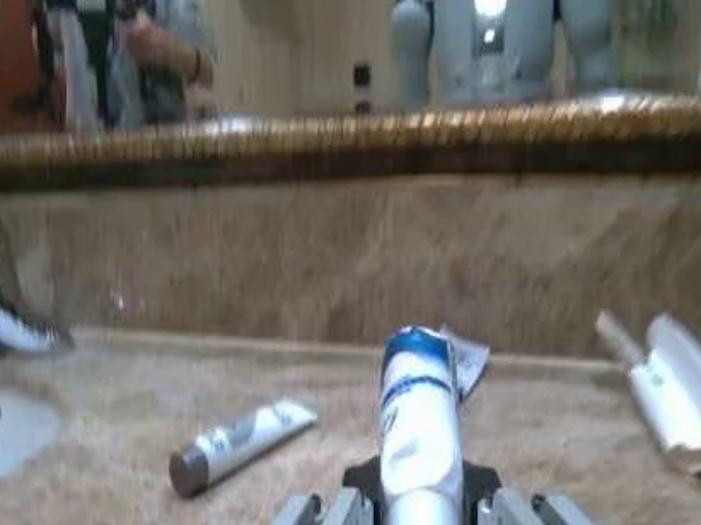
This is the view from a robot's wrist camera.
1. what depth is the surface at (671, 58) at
206.0 cm
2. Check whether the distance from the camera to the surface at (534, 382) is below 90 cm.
yep
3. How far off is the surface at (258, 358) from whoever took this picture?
56.8 cm
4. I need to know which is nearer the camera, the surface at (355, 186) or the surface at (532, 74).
the surface at (355, 186)
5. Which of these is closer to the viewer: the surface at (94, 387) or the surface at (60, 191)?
the surface at (94, 387)
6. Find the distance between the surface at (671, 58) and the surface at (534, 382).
202.8 cm
